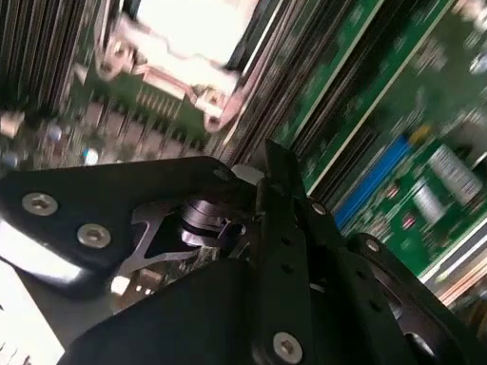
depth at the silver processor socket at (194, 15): 6.1 in
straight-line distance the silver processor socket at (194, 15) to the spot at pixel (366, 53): 3.0 in
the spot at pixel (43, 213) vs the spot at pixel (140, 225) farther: The spot at pixel (140, 225)
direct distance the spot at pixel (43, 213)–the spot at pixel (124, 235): 0.6 in
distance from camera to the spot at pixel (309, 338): 2.7 in
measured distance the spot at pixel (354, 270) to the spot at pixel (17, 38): 6.9 in
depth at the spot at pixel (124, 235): 3.1 in
